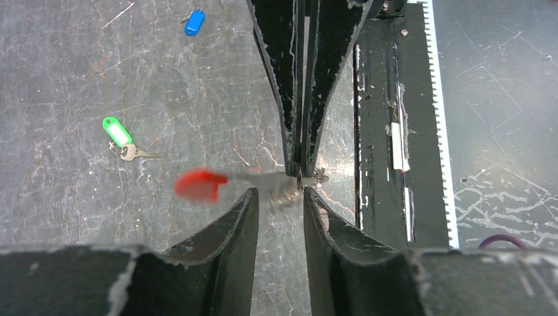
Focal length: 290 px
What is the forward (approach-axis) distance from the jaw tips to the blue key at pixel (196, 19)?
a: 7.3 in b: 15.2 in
b

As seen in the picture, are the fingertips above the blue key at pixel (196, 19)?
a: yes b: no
b

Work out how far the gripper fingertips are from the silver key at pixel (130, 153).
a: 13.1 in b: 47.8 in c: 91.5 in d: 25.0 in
a

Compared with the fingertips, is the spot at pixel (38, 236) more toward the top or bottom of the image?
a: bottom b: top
a

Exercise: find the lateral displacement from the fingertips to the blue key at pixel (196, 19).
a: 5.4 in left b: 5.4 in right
a

